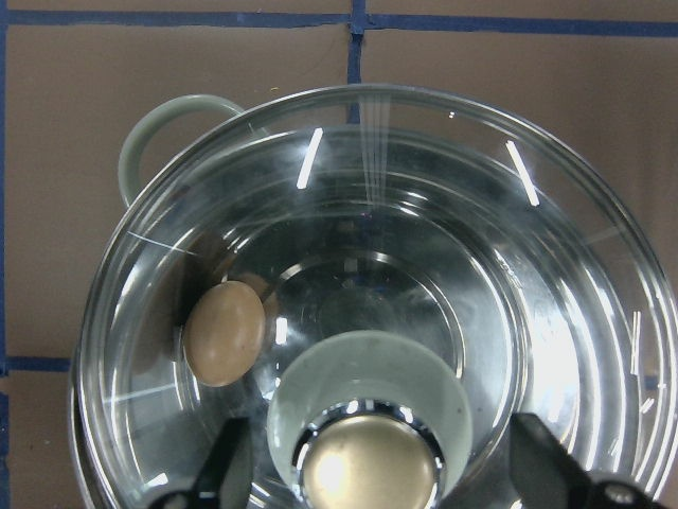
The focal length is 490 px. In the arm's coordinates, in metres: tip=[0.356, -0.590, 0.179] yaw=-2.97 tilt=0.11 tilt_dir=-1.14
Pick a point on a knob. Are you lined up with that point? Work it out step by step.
Knob: pixel (366, 467)
Spot straight below the gripper: (378, 435)
Error right in the picture ≈ -0.004 m
Error up in the picture ≈ -0.006 m
Picture right, in the arm's axes = (cos(yaw), sin(yaw)) = (cos(-2.97), sin(-2.97)) = (-0.985, -0.171)
Picture up, in the arm's axes = (-sin(yaw), cos(yaw)) = (0.171, -0.985)
Move = error right × picture right + error up × picture up = -0.004 × (-0.985, -0.171) + (-0.006) × (0.171, -0.985) = (0.003, 0.007) m
Target = tip + move = (0.356, -0.590) + (0.003, 0.007) = (0.359, -0.583) m
Distance to move = √(0.003² + 0.007²) = 0.008 m
Lined up (within 0.02 m)? 0.008 < 0.02, so yes
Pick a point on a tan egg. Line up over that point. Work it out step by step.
Tan egg: pixel (225, 334)
Spot straight below the gripper: (378, 435)
Error right in the picture ≈ -0.077 m
Error up in the picture ≈ 0.019 m
Picture right, in the arm's axes = (cos(yaw), sin(yaw)) = (cos(-2.97), sin(-2.97)) = (-0.985, -0.171)
Picture up, in the arm's axes = (-sin(yaw), cos(yaw)) = (0.171, -0.985)
Move = error right × picture right + error up × picture up = -0.077 × (-0.985, -0.171) + 0.019 × (0.171, -0.985) = (0.079, -0.006) m
Target = tip + move = (0.356, -0.590) + (0.079, -0.006) = (0.435, -0.596) m
Distance to move = √(0.079² + (-0.006)²) = 0.079 m
Lined up before moving (within 0.02 m)? 0.079 ≥ 0.02, so no
